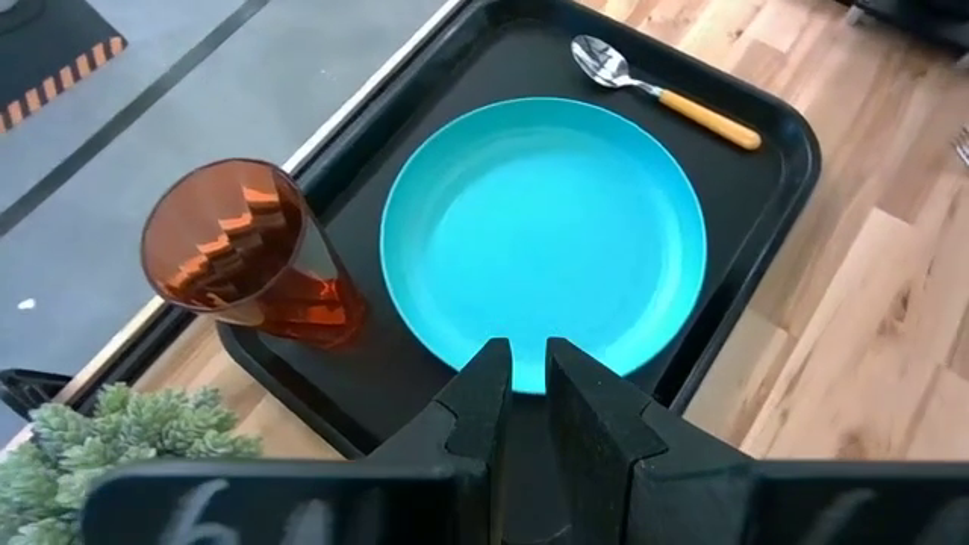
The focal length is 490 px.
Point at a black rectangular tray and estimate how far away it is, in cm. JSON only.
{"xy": [492, 58], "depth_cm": 49.2}
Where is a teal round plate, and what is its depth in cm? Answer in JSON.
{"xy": [542, 233], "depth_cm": 41.6}
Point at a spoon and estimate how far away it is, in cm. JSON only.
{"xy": [600, 61], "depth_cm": 46.5}
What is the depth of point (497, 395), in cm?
7.7
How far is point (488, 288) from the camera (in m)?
0.400
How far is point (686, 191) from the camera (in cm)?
39.1
